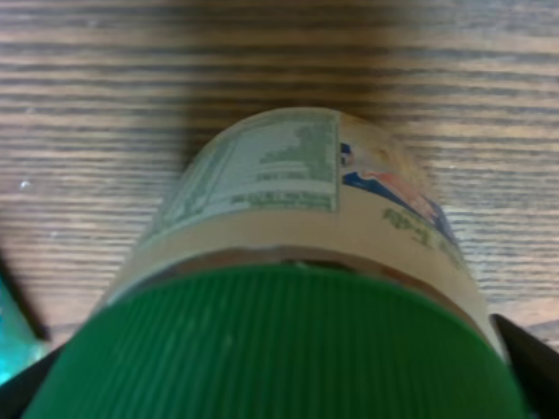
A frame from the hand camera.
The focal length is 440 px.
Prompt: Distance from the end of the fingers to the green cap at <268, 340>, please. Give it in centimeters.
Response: Approx. 4.8 cm

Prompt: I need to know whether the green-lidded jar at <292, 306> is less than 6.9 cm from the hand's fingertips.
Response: Yep

